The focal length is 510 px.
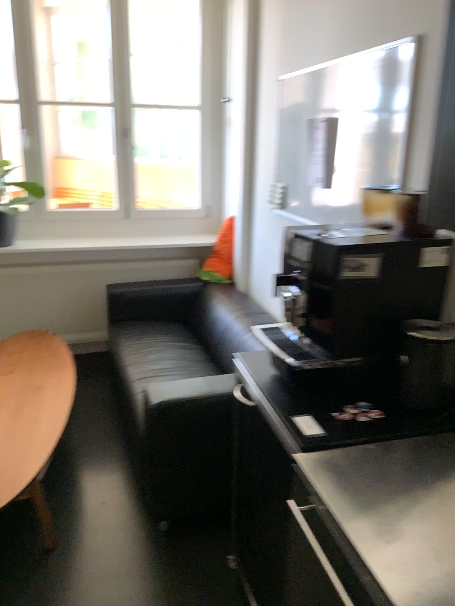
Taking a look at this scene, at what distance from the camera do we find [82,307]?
3.73 meters

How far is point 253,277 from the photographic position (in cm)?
340

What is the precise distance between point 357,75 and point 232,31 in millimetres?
1989

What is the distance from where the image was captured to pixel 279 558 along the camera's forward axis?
1.46 metres

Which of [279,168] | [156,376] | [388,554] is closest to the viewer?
[388,554]

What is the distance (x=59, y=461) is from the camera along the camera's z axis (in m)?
2.58

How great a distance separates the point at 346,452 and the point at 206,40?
3288 mm

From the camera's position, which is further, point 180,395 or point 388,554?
point 180,395

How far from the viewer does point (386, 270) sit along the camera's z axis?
136 centimetres

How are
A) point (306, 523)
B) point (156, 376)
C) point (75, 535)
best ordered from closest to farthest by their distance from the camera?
point (306, 523), point (75, 535), point (156, 376)

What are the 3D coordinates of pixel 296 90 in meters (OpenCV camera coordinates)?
(0.36, -1.05, 2.58)

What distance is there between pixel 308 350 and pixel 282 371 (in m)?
0.11

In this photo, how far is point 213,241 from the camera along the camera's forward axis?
3875mm

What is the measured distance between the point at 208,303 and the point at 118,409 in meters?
0.86

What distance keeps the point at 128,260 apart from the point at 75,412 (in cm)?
121

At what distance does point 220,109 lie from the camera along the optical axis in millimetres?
3740

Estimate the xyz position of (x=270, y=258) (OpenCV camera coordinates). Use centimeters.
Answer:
(27, -24, 313)

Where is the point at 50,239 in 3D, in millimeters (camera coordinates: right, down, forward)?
(-1279, -415, 3662)

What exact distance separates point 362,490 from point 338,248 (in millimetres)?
602

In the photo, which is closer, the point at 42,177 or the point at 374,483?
the point at 374,483

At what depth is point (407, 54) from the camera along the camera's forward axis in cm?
160

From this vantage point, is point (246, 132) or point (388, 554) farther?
point (246, 132)

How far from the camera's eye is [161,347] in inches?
116
